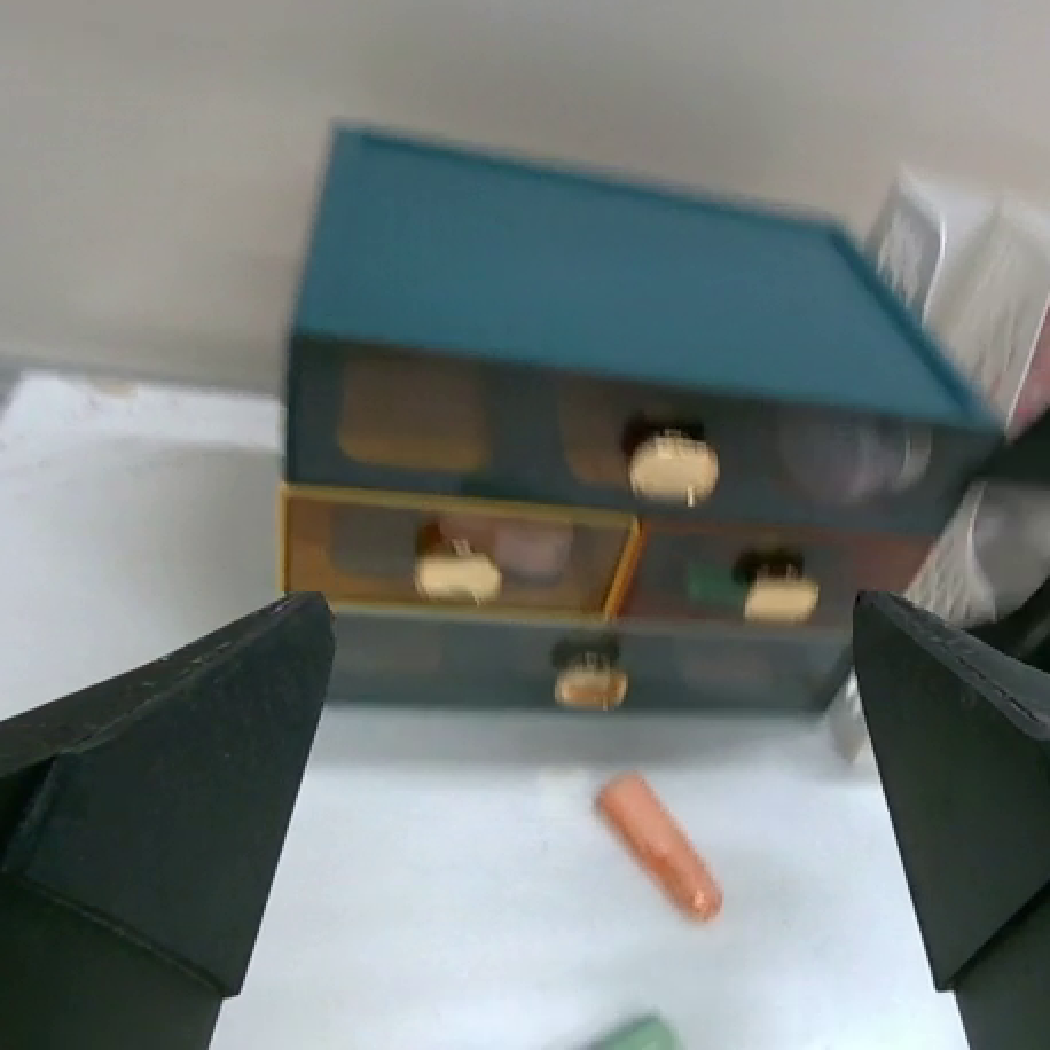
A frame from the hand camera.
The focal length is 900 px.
Input: Someone mistakenly called the smaller of these two the bigger one. Which did they call bigger, the teal drawer box @ (530, 333) or the gold drawer knob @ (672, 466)?
Output: The gold drawer knob.
Input: Would the gripper need to open less wide for the gold drawer knob than for the teal drawer box @ (530, 333)?
Output: Yes.
